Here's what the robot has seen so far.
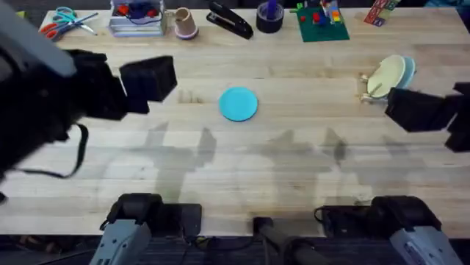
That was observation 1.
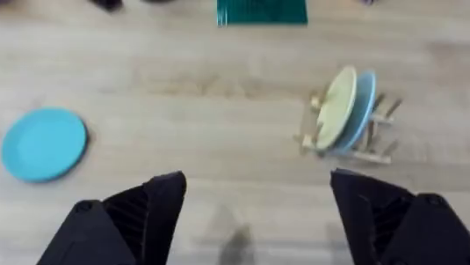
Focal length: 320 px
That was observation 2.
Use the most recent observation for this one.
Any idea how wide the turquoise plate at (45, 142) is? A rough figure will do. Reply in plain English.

About 0.12 meters across.

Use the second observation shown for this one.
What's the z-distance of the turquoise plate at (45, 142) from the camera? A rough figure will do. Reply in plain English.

It's about 0.46 meters away.

